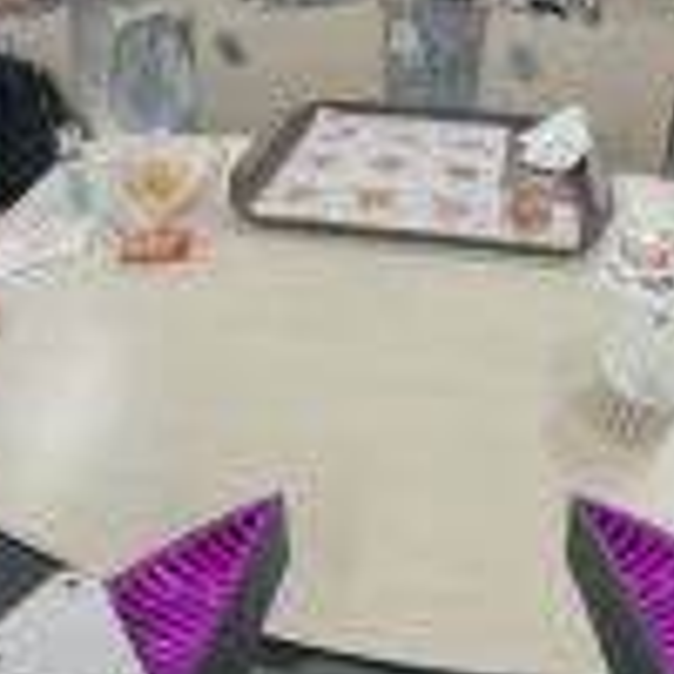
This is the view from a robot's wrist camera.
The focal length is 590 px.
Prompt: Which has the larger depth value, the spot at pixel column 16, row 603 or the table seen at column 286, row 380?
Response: the spot at pixel column 16, row 603

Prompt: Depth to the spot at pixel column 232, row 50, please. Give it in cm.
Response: around 91.8 centimetres

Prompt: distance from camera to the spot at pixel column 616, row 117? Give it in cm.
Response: around 84.1 centimetres

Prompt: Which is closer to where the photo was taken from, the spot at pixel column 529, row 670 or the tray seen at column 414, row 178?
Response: the spot at pixel column 529, row 670

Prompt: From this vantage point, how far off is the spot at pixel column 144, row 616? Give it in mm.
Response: around 96 millimetres

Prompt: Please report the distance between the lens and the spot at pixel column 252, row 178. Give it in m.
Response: around 0.661 metres

